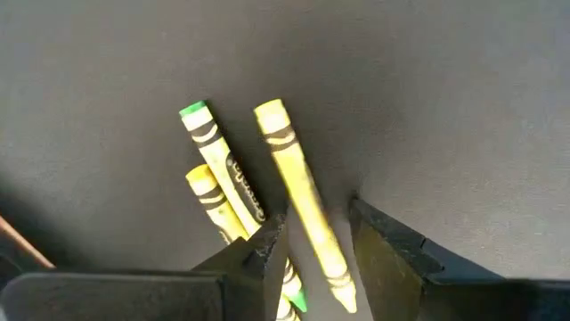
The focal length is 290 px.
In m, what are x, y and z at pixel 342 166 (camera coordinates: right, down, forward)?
(0.020, 0.001, 0.104)

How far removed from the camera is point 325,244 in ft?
0.351

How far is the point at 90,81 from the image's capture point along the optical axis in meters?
0.092

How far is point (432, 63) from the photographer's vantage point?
92 millimetres

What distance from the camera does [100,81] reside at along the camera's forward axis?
9.2 centimetres

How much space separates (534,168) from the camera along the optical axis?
10.6 centimetres

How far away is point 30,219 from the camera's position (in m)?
0.110

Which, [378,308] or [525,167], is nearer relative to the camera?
[378,308]

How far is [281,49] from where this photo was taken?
0.090 meters

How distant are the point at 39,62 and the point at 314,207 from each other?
0.329 feet

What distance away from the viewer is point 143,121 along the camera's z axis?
0.319ft

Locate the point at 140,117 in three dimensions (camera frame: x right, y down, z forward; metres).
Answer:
(-0.050, -0.016, 0.097)

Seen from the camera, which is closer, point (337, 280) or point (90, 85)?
point (90, 85)

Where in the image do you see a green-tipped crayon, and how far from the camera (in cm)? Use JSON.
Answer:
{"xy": [218, 156], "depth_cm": 9.5}

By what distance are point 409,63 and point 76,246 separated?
14.2 cm

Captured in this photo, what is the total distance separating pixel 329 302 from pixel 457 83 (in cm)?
10.2

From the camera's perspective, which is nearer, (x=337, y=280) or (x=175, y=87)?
(x=175, y=87)

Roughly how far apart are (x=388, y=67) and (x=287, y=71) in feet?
0.107
